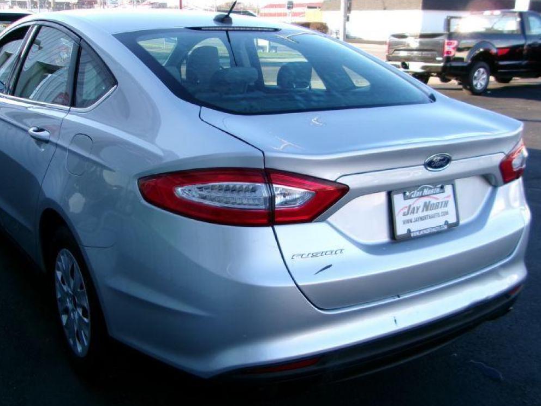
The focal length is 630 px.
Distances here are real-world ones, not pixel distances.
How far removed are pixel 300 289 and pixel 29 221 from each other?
1883 mm

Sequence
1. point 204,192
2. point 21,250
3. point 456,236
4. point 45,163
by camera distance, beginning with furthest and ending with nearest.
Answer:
1. point 21,250
2. point 45,163
3. point 456,236
4. point 204,192

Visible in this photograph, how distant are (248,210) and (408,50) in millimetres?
15151

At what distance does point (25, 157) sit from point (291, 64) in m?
1.52

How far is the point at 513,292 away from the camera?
289 cm

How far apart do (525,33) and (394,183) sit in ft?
53.0

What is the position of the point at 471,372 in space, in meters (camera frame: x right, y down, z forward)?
(1.04, 0.88, 3.30)

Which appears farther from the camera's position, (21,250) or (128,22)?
(21,250)

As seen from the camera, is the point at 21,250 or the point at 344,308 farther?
the point at 21,250

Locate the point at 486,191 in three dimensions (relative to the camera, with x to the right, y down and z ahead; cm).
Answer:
(92, -5, 275)

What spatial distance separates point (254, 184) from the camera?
84.1 inches

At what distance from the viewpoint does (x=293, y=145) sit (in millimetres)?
2205

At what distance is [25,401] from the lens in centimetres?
287

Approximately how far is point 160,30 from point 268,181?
1.41 meters

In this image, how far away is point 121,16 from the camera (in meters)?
3.32

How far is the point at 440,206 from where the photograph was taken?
8.25ft

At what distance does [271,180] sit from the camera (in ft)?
7.01

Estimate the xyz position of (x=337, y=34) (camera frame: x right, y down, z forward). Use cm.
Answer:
(356, -900, 3421)

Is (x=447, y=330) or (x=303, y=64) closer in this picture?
(x=447, y=330)

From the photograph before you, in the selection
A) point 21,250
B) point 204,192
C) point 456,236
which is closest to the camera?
point 204,192

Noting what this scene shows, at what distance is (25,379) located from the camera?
10.0 feet

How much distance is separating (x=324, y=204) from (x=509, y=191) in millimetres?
1108

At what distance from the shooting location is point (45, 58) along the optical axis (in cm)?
356
